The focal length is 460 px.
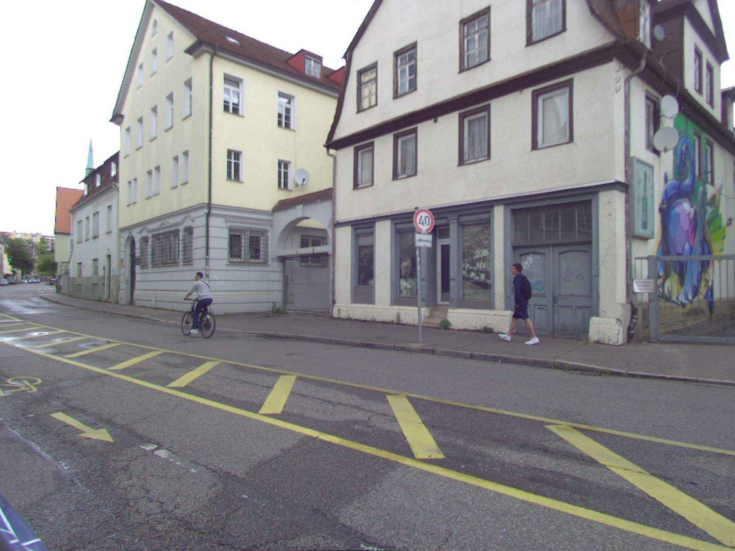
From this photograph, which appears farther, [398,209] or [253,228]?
[253,228]

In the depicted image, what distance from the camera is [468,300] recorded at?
13.6 metres

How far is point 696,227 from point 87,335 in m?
18.7

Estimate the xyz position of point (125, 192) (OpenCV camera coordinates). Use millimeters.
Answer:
(-14087, -4699, 26268)

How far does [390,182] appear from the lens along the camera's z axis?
1563 cm

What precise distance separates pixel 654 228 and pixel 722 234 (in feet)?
24.8

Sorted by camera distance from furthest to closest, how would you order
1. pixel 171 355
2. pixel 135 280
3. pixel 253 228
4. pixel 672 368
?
pixel 135 280, pixel 253 228, pixel 171 355, pixel 672 368

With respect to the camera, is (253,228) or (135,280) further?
(135,280)

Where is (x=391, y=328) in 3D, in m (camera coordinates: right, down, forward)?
(0.73, 1.60, 14.12)

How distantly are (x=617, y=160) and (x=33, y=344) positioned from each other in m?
14.4

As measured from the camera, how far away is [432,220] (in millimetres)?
11238

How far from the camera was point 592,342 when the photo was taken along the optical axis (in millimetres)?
10742

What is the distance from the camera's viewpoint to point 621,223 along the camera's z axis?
10.8 meters

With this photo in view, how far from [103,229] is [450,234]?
25.8m

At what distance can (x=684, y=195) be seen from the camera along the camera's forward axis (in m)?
14.0

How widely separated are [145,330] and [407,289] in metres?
8.64

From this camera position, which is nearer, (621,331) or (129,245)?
(621,331)

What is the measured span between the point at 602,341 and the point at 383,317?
274 inches

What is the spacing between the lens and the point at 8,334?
13198 mm

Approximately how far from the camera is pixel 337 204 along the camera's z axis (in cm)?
1757

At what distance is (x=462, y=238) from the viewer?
1381cm

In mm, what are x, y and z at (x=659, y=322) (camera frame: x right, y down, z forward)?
(6722, 1050, 10724)

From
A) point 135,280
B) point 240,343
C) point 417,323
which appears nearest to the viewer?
point 240,343
